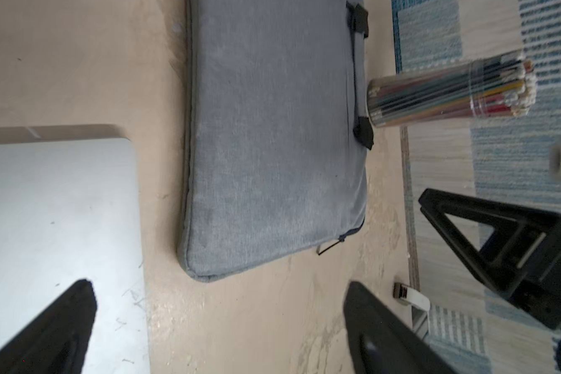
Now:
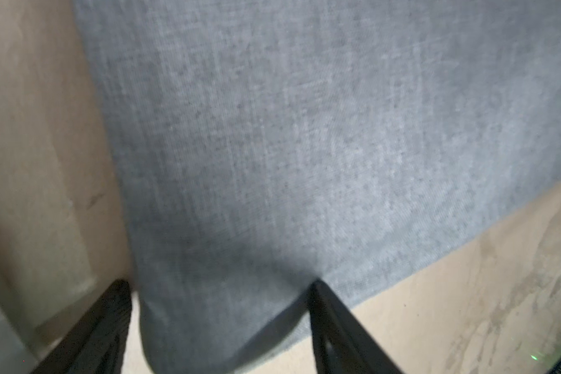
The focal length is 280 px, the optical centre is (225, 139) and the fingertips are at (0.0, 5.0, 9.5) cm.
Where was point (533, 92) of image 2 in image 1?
[315, 191]
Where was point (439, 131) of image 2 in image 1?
[284, 194]
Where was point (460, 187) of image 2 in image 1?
[293, 219]
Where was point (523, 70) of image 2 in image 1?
[310, 181]
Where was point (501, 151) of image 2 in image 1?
[306, 210]
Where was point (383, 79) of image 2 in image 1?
[268, 171]
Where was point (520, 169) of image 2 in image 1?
[316, 223]
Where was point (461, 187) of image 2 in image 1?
[293, 220]
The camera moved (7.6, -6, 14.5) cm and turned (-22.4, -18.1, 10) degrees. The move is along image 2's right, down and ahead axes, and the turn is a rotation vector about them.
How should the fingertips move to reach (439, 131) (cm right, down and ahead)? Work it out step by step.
Match in image 1: (284, 194)
Lens distortion: small, but non-square pixels can throw off triangulation
Estimated depth ≈ 8.8 cm
Right of the camera = (x − centre x) × depth / focal length = (439 − 225) × 8.8 / 280 = 6.7 cm
Down from the camera = (y − centre y) × depth / focal length = (131 − 139) × 8.8 / 280 = -0.3 cm
Offset = (right, down, depth) − fingertips = (6.7, -0.3, 8.8) − (0.0, 5.0, 9.5) = (6.7, -5.3, -0.7) cm
Would closing now pinch that exact spot? no
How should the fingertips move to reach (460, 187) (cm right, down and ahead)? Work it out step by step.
Match in image 1: (293, 219)
Lens distortion: small, but non-square pixels can throw off triangulation
Estimated depth ≈ 10.1 cm
Right of the camera = (x − centre x) × depth / focal length = (460 − 225) × 10.1 / 280 = 8.5 cm
Down from the camera = (y − centre y) × depth / focal length = (187 − 139) × 10.1 / 280 = 1.7 cm
Offset = (right, down, depth) − fingertips = (8.5, 1.7, 10.1) − (0.0, 5.0, 9.5) = (8.5, -3.3, 0.6) cm
Would closing now pinch that exact spot? no
